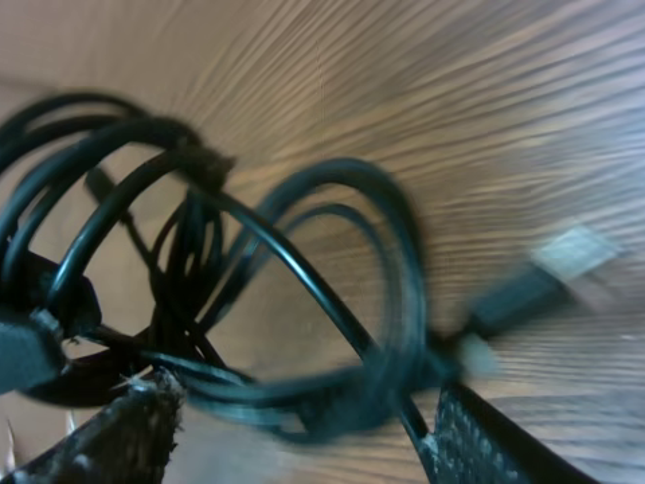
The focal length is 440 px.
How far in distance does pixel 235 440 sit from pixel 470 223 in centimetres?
30.6

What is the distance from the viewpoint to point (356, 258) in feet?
0.93

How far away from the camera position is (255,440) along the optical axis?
1.240 ft

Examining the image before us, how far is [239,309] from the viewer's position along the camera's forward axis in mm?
391

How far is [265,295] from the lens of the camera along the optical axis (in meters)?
0.36

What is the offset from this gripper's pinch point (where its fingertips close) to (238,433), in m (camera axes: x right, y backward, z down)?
(-0.075, -0.304, 0.141)

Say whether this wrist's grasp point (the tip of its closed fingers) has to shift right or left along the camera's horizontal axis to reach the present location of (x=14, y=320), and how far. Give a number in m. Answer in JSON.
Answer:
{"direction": "left", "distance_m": 0.060}

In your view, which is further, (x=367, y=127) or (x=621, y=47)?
(x=367, y=127)

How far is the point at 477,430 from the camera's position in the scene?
7.4 cm

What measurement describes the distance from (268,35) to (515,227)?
0.25 metres

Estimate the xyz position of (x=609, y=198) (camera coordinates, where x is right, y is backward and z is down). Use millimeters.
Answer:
(117, -180, -18)

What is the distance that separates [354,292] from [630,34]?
190mm

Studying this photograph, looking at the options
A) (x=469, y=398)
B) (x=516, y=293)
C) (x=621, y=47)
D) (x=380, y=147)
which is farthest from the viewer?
(x=380, y=147)

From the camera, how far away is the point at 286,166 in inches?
13.18

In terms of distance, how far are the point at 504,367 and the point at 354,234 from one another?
0.389 ft

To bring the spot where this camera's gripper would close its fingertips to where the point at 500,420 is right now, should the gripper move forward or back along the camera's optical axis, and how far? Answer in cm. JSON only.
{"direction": "back", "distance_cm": 2.2}

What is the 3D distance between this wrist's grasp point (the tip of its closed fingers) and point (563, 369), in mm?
149

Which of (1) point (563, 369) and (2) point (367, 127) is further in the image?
(2) point (367, 127)

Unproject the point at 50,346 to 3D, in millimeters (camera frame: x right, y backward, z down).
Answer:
(-56, -88, 21)

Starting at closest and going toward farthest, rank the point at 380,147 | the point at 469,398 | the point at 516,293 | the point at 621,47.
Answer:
the point at 469,398
the point at 621,47
the point at 516,293
the point at 380,147

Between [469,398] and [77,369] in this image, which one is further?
[77,369]

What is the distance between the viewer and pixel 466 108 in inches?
8.82

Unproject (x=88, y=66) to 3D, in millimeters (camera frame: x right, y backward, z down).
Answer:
(-400, -728, -299)

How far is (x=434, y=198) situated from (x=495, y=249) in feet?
0.14

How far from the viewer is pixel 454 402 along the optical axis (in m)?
0.08

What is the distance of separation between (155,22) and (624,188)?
20.71 inches

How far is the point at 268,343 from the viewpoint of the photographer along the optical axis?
360 mm
